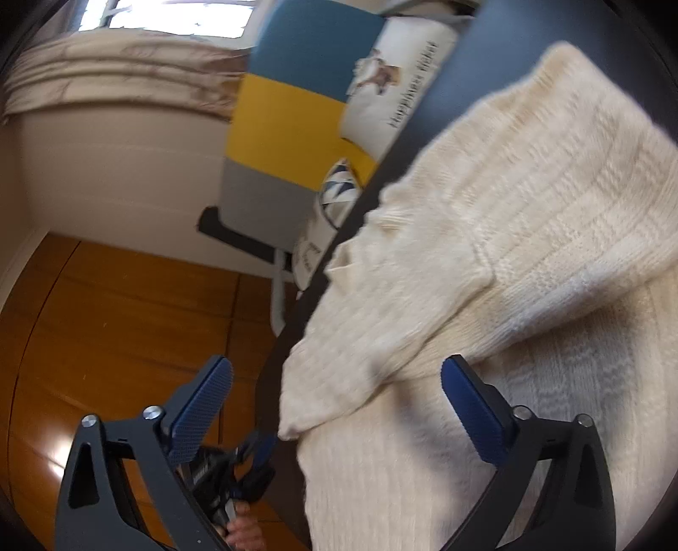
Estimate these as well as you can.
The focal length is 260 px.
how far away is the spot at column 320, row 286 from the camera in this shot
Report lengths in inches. Its depth is about 19.5in.
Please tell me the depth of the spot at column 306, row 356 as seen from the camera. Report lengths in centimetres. The camera is 38.8cm from the spot at column 306, row 356.
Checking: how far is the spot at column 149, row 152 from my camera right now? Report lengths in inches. I'd estimate 43.4in.
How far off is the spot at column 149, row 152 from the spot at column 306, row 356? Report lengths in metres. Approximately 1.533m.
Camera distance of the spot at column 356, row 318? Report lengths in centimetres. It's about 27.6cm away.
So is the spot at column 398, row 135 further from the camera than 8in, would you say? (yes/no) Yes
